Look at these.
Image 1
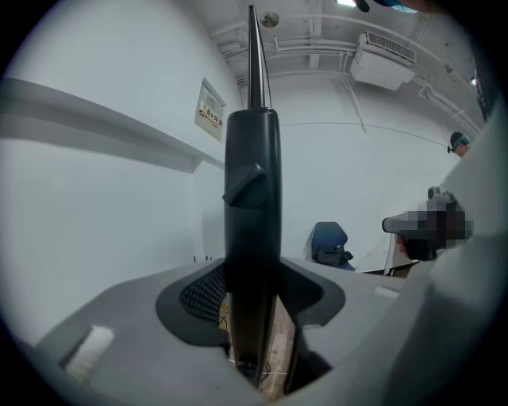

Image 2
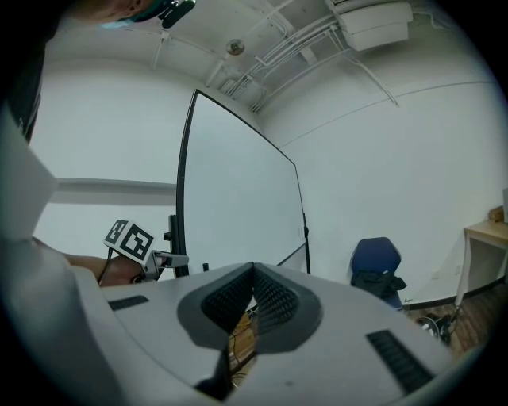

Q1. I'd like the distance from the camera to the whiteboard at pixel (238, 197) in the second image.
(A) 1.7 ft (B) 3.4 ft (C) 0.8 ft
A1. (A)

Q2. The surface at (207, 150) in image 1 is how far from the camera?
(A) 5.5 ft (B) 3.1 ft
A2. (B)

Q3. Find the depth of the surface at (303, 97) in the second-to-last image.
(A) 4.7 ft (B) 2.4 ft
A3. (A)

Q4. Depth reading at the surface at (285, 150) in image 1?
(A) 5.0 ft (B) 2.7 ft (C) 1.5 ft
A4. (A)

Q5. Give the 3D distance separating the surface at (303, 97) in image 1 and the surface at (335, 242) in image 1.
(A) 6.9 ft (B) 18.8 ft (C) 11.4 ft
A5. (A)

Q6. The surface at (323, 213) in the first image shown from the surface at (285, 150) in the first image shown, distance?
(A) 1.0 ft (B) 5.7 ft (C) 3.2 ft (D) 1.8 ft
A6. (C)

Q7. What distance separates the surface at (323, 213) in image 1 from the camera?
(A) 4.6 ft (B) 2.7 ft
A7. (A)

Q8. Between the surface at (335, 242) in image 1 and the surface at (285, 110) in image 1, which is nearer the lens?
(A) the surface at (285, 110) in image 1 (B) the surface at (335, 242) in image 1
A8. (B)

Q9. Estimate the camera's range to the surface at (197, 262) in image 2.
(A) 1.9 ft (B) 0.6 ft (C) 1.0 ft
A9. (C)

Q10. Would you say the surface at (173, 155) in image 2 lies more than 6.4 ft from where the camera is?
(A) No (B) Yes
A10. (A)

